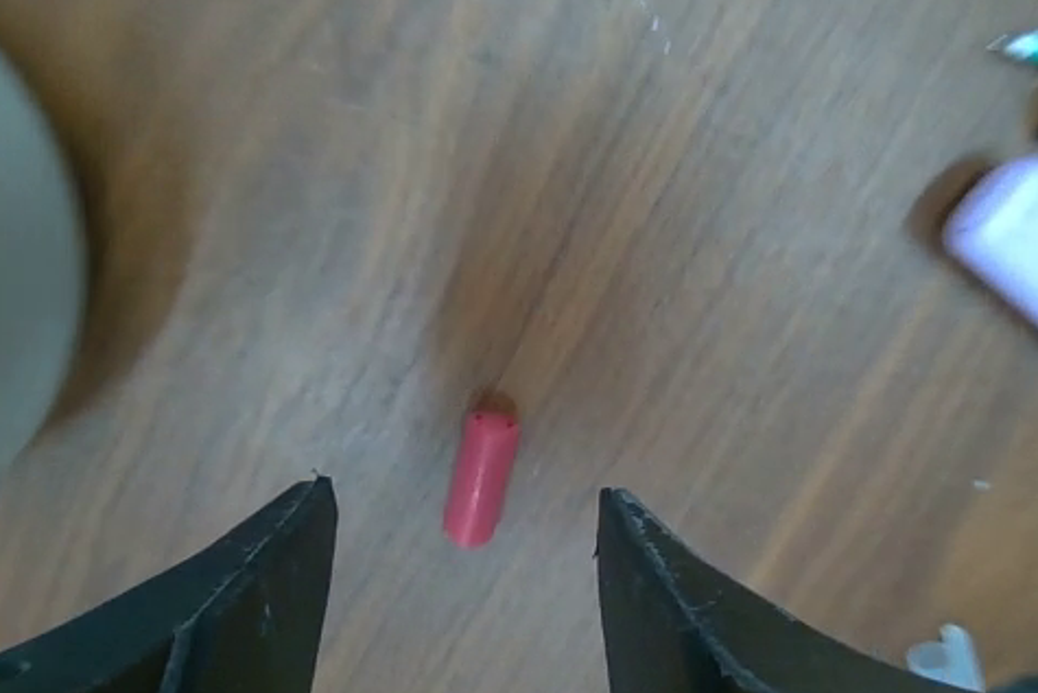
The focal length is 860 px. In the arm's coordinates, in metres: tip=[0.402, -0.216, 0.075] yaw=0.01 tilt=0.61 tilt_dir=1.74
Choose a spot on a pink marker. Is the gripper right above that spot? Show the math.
Pink marker: pixel (1028, 232)
Spot straight below the gripper: (494, 418)
Error right in the image ≈ 0.106 m
Error up in the image ≈ 0.045 m
Image right, in the arm's axes = (cos(yaw), sin(yaw)) = (cos(0.01), sin(0.01)) = (1.000, 0.010)
Image up, in the arm's axes = (-sin(yaw), cos(yaw)) = (-0.010, 1.000)
Move = error right · image right + error up · image up = 0.106 · (1.000, 0.010) + 0.045 · (-0.010, 1.000) = (0.106, 0.046) m
Target = tip + move = (0.402, -0.216) + (0.106, 0.046) = (0.508, -0.170) m
Distance to move = √(0.106² + 0.046²) = 0.116 m
Lined up (within 0.02 m)? 0.116 ≥ 0.02, so no
